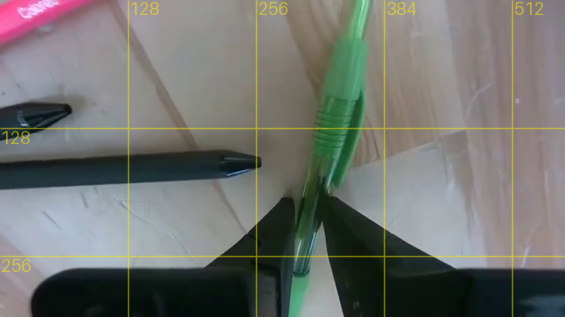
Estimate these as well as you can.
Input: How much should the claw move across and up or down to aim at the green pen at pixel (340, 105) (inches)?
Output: 0.2 in right; 1.7 in up
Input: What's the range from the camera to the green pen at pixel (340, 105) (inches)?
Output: 3.1 in
